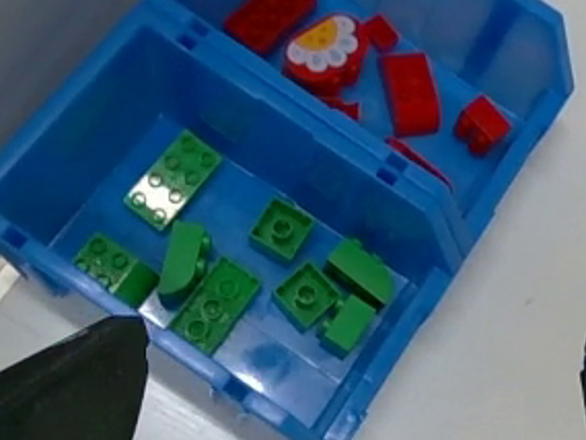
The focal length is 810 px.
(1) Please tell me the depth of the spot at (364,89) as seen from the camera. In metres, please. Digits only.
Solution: 0.580
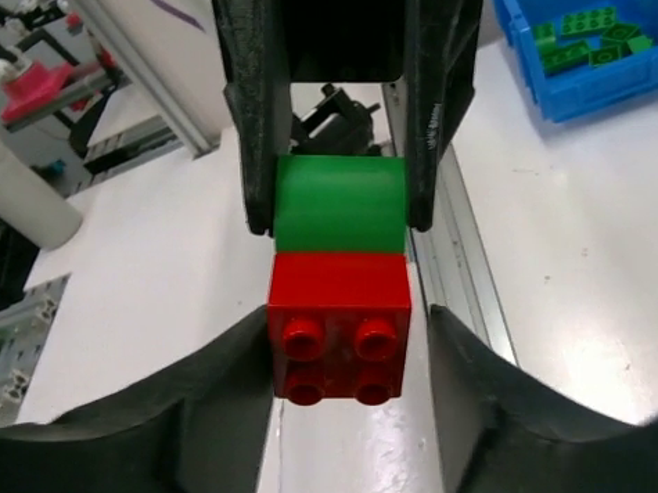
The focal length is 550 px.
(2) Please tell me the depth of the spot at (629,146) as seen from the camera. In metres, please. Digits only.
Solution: 0.511
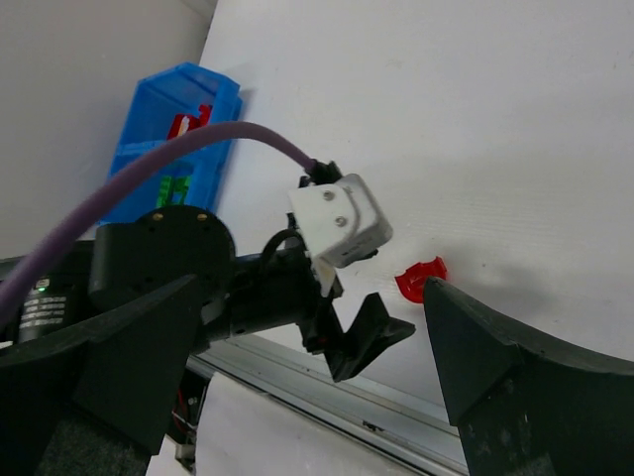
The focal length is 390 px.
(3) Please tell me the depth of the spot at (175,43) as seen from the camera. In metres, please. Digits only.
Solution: 0.897
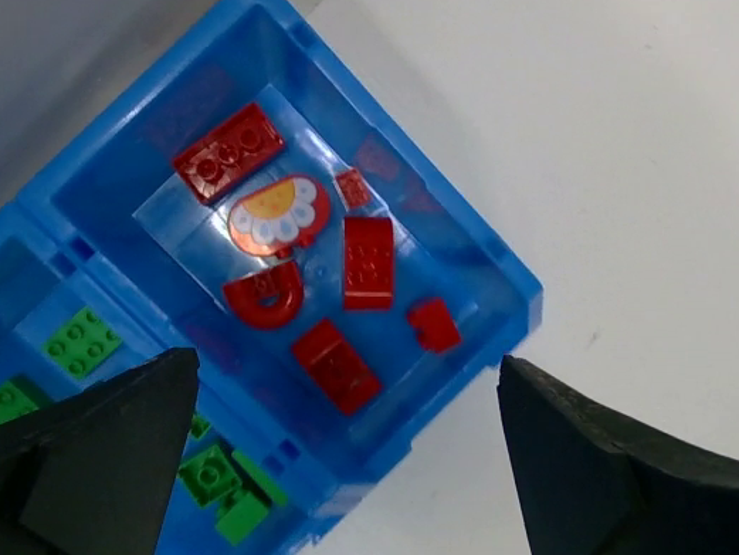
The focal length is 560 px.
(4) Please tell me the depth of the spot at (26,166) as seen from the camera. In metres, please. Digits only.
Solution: 0.346
